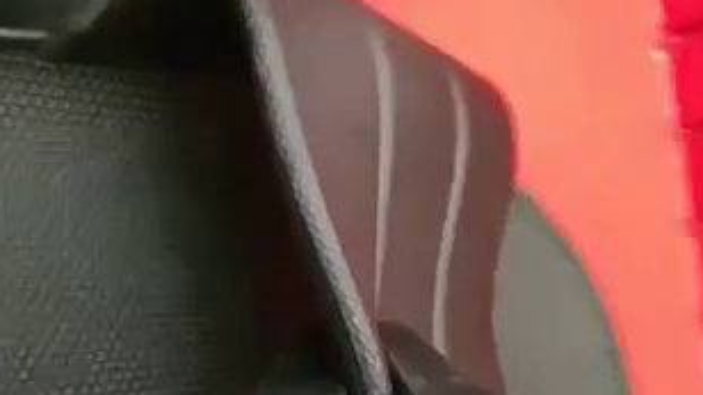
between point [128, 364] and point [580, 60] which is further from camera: When point [128, 364] and point [580, 60] are compared by camera distance, the farther is point [580, 60].
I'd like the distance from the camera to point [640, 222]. Point [640, 222] sits 23.0 centimeters from the camera.
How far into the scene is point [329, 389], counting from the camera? The depth at point [329, 389] is 8.0 centimeters.
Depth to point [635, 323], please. The picture puts point [635, 323] at a depth of 22.2 centimeters.
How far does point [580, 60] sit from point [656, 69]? The actual distance between point [656, 69] and point [580, 60] is close to 3.4 centimeters.
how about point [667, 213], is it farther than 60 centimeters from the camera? no
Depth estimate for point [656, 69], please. The distance from the camera to point [656, 69] is 24.1 centimeters.
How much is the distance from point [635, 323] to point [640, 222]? Measured in 3D, the distance from point [635, 323] to point [640, 222] is 3.0 centimeters.
